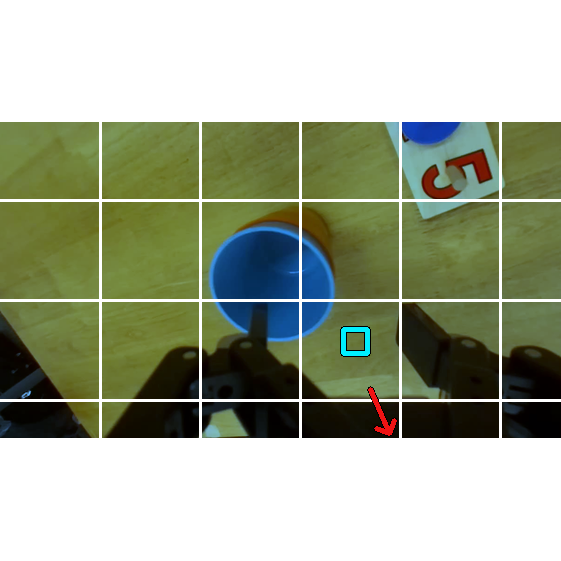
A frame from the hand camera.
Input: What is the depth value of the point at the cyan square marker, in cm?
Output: 32.6 cm
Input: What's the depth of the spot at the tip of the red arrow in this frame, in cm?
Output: 8.3 cm
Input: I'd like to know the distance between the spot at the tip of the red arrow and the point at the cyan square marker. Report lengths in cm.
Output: 24.8 cm
